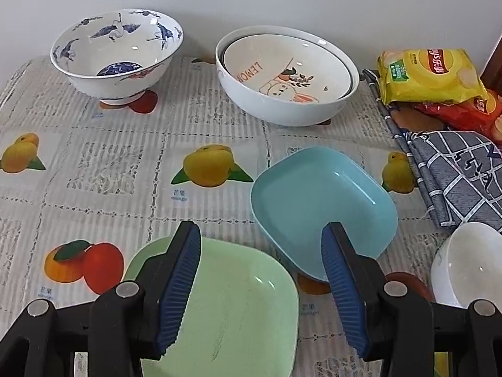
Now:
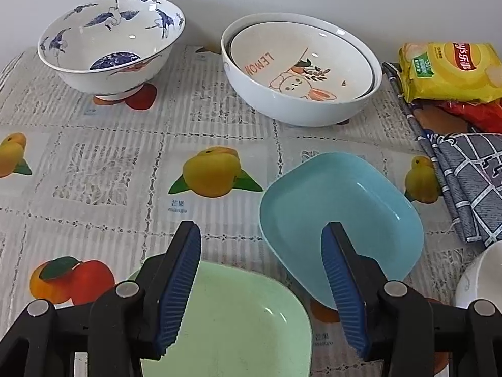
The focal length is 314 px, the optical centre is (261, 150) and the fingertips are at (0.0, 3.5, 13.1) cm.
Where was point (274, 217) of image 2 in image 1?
[264, 203]
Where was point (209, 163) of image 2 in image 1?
[206, 158]
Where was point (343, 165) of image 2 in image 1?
[325, 159]
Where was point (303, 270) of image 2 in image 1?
[290, 246]
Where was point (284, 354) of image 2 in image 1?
[274, 319]
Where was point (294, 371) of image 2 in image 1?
[283, 334]
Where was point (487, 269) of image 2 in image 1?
[459, 248]
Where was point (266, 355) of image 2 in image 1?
[259, 321]
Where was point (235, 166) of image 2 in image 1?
[229, 161]
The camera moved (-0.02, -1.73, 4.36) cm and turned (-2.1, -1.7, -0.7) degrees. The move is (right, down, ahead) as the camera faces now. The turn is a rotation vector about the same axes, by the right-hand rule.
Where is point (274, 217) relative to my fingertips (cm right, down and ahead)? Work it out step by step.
In image 1: (264, 203)
Lens distortion: small
Corrected for the turn = (264, 203) rotated by (2.1, 1.7, 0.7) degrees = (273, 191)
Disparity in y = 191 - 217 = -26 px
Pixels from centre = 191 - 150 = 41 px
Depth = (focal length * move down - pixels from centre * move ahead) / disparity = (314 * (-1.73) - 41 * 4.36) / (-26) = (-543.22 - 178.76) / (-26) = -721.98 / (-26) = 27.8 cm
Right of the camera ~ 1.3 cm
Down from the camera ~ 6.1 cm
From the fingertips = (right, down, depth) - fingertips = (1.3, 6.1, 27.8) - (0.0, 3.5, 13.1) = (1.3, 2.6, 14.7) cm
If I closed now, would that point be between the fingertips? no
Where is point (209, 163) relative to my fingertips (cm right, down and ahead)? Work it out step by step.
In image 1: (206, 158)
Lens distortion: small
Corrected for the turn = (206, 158) rotated by (2.1, 1.7, 0.7) degrees = (216, 146)
Disparity in y = 146 - 163 = -17 px
Pixels from centre = 146 - 150 = -4 px
Depth = (focal length * move down - pixels from centre * move ahead) / disparity = (314 * (-1.73) - (-4) * 4.36) / (-17) = (-543.22 - (-17.44)) / (-17) = -525.78 / (-17) = 30.9 cm
Right of the camera = (x - centre x) * depth / focal length = (209 - 261) * 30.9 / 314 = -5.1 cm
Down from the camera = (y - centre y) * depth / focal length = (163 - 150) * 30.9 / 314 = 1.3 cm
From the fingertips = (right, down, depth) - fingertips = (-5.1, 1.3, 30.9) - (0.0, 3.5, 13.1) = (-5.1, -2.2, 17.8) cm
If I closed now, would that point be between the fingertips? no
